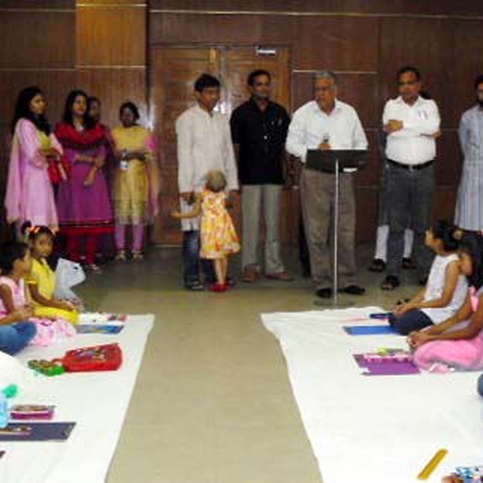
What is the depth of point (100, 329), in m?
6.605
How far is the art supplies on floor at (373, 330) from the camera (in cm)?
659.8
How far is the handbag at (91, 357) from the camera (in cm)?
558.6
